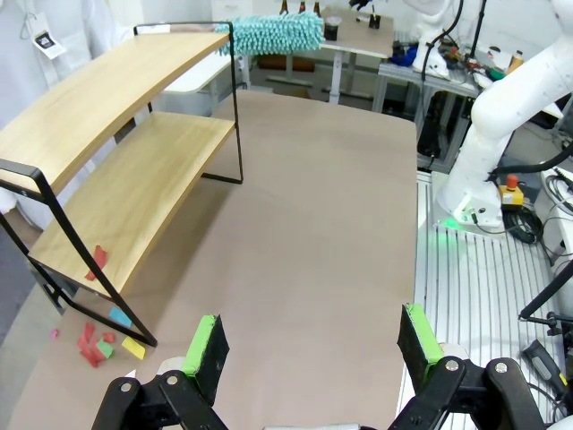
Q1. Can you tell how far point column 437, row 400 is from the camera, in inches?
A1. about 2.9 in

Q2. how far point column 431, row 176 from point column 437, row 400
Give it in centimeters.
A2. about 102.6 cm

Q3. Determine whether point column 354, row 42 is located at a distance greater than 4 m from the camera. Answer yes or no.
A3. no

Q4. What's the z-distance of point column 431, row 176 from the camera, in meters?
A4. about 0.989 m

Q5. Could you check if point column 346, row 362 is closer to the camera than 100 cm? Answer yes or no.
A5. yes

